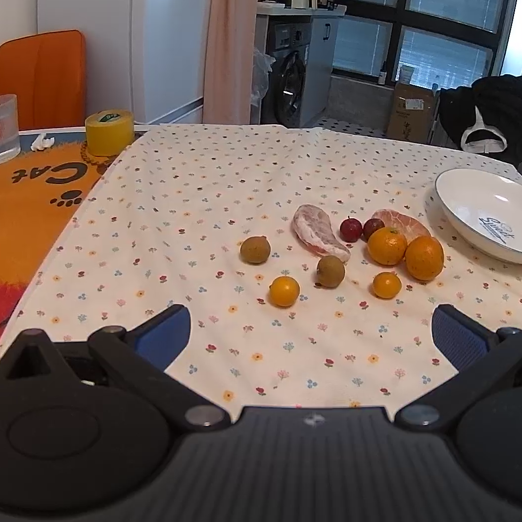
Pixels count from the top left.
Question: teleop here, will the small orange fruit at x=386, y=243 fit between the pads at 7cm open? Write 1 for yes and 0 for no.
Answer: 1

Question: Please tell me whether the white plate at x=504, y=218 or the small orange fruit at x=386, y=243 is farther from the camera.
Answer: the white plate

